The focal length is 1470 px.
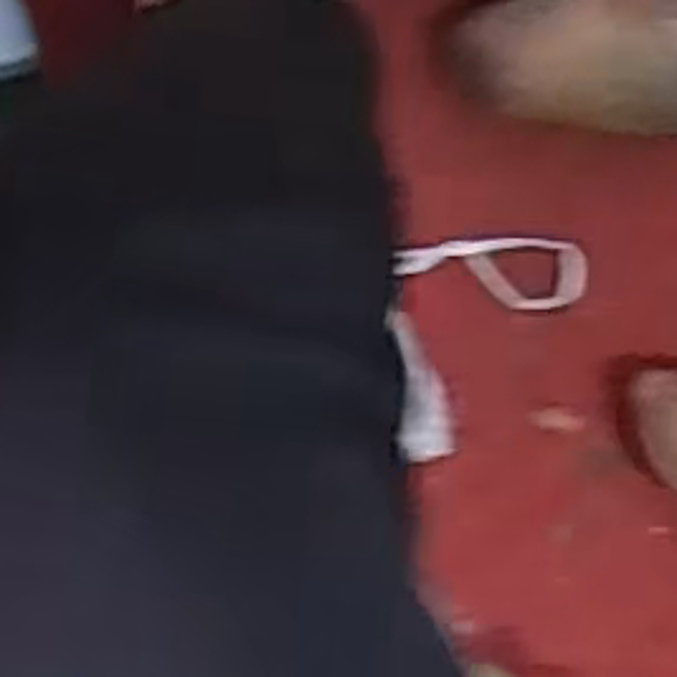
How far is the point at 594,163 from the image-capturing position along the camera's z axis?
657mm

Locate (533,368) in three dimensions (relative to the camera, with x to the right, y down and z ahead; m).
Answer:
(0.088, 0.014, 0.660)

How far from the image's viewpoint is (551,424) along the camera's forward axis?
2.157ft

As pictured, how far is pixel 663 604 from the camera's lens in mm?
651

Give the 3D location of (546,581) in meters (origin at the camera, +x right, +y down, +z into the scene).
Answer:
(0.093, 0.109, 0.651)

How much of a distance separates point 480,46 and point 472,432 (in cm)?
16.9

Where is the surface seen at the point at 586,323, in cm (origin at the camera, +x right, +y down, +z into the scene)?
(11.3, -0.7, 66.2)

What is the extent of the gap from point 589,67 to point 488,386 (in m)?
0.147

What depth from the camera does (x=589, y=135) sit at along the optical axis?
2.147ft

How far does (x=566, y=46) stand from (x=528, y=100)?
2.7 centimetres

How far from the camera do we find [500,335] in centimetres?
65.7

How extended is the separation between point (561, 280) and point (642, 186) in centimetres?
5.7

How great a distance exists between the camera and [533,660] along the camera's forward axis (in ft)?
2.121

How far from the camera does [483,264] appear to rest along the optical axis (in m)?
0.656

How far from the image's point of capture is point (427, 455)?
0.639 metres

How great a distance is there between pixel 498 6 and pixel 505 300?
12.9cm

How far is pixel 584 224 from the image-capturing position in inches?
26.00
